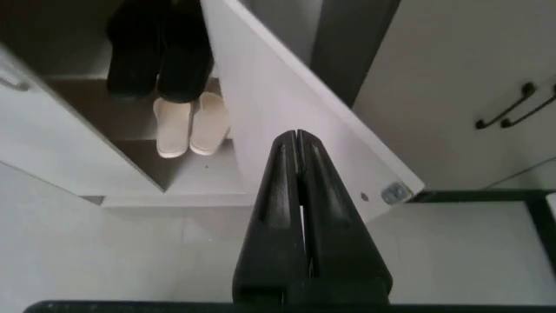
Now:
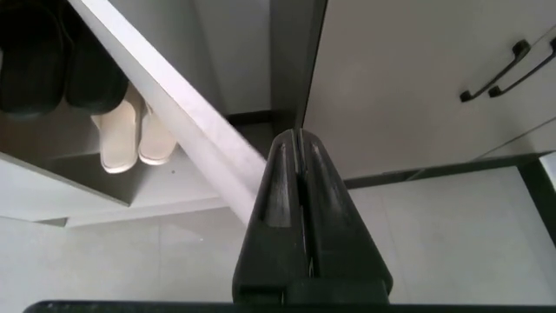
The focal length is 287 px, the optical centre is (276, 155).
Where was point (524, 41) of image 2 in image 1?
[531, 82]
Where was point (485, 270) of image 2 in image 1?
[486, 298]
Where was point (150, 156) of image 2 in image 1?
[199, 147]
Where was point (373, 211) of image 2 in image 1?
[384, 228]
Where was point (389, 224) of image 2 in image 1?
[398, 242]
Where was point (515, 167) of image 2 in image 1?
[522, 203]
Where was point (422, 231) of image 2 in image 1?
[429, 252]
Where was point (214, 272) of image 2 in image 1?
[230, 266]
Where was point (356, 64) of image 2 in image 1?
[394, 85]
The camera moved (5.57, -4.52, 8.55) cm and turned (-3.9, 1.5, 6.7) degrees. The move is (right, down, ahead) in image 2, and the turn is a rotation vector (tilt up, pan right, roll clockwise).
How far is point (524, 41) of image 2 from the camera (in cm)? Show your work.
In image 1: (531, 82)
Lens distortion: small
With the camera's turn undone = (531, 82) rotated by (3.9, -1.5, -6.7) degrees = (512, 34)
Disparity in x = 512 - 524 = -12 px
Pixels from centre = 512 - 276 = 236 px
Depth = (focal length * move right - pixels from centre * move ahead) / disparity = (287 * 5.57 - 236 * 8.55) / (-12) = (1598.59 - 2017.8) / (-12) = -419.21 / (-12) = 34.9 cm
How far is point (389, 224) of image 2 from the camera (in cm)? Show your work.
In image 1: (398, 242)
Lens distortion: small
With the camera's turn undone = (398, 242) rotated by (3.9, -1.5, -6.7) degrees = (395, 206)
Disparity in y = 206 - 224 = -18 px
Pixels from centre = 206 - 155 = 51 px
Depth = (focal length * move down - pixels from centre * move ahead) / disparity = (287 * (-4.52) - 51 * 8.55) / (-18) = (-1297.24 - 436.05) / (-18) = -1733.29 / (-18) = 96.3 cm
